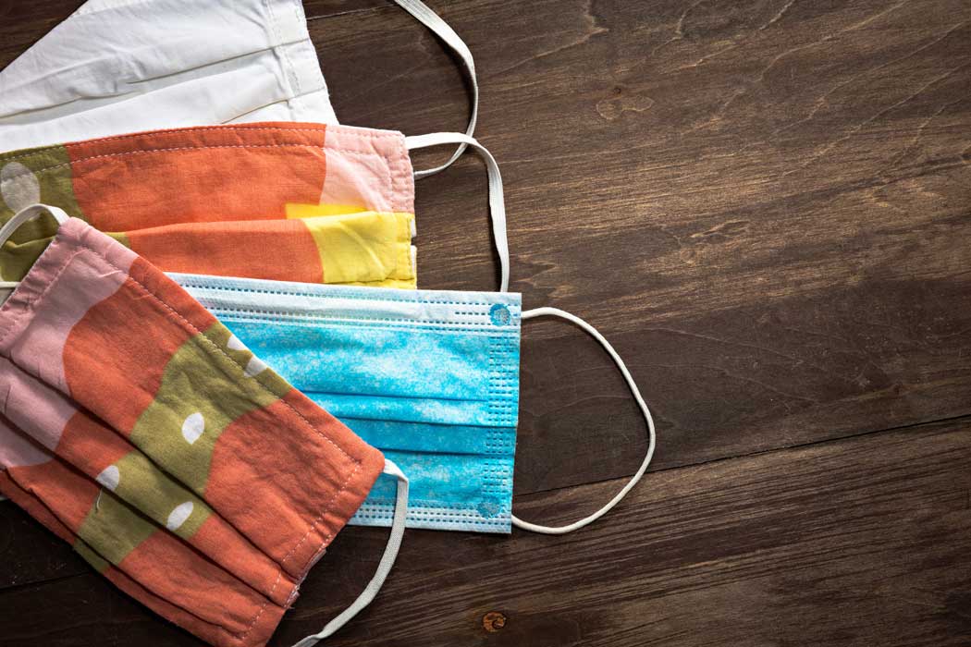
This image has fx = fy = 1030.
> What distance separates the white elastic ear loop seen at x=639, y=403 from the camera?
41.9 cm
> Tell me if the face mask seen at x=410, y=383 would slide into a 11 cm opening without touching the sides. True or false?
false
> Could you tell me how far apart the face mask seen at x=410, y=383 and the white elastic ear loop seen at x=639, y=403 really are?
9.5 cm
